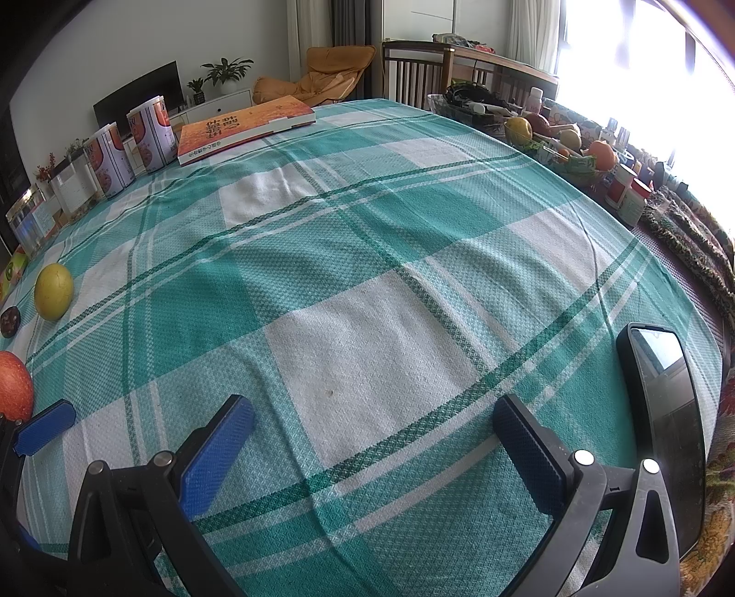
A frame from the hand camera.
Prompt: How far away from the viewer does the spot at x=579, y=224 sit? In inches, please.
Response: Relative to the camera, the spot at x=579, y=224 sits at a depth of 7.6 inches.

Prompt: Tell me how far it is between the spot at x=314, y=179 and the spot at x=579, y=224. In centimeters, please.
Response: In the real scene, the spot at x=314, y=179 and the spot at x=579, y=224 are separated by 23.8 centimeters, point to point.

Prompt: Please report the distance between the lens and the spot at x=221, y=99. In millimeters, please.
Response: Along the camera's viewing axis, the spot at x=221, y=99 is 1618 millimeters out.

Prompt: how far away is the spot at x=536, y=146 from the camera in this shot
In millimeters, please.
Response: The distance between the lens and the spot at x=536, y=146 is 394 millimeters.

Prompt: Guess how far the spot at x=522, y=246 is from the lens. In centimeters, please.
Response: Seen from the camera, the spot at x=522, y=246 lies at a depth of 17.0 centimeters.

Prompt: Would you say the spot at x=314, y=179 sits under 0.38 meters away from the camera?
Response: yes

